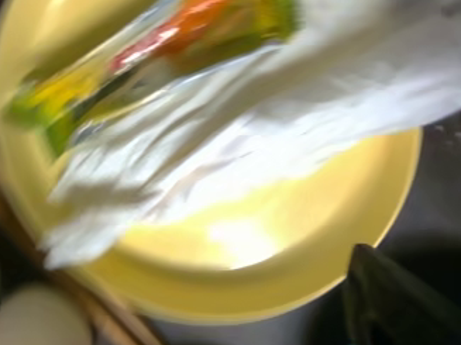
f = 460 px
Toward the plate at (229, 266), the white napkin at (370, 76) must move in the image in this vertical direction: down.
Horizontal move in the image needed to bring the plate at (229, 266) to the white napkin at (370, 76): right.
